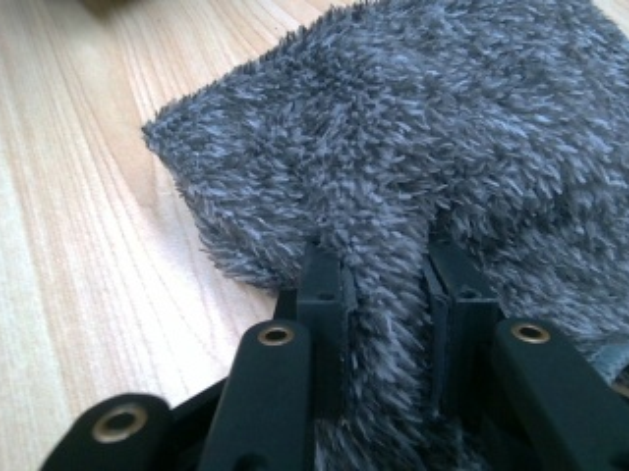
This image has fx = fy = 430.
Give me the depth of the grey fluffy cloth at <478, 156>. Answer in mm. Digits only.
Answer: 93
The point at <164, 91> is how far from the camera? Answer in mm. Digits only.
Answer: 164
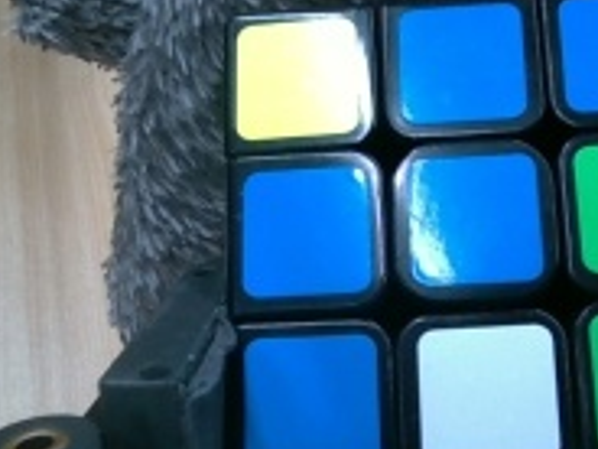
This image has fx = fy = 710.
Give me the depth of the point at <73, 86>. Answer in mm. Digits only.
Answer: 291
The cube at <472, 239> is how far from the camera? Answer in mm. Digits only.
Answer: 79
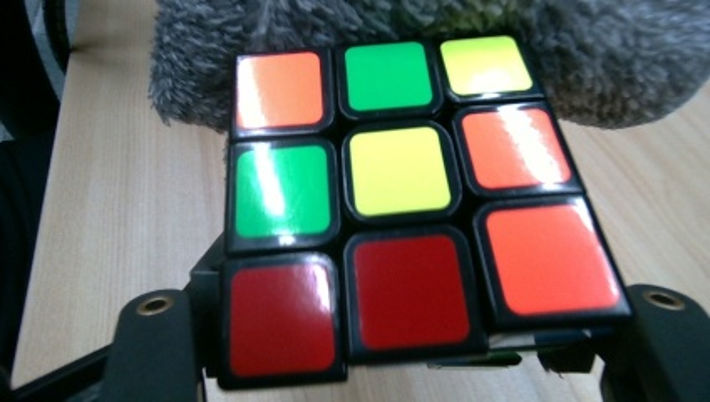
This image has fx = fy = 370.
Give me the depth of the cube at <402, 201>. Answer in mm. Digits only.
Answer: 69
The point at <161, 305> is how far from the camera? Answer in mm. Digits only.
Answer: 68
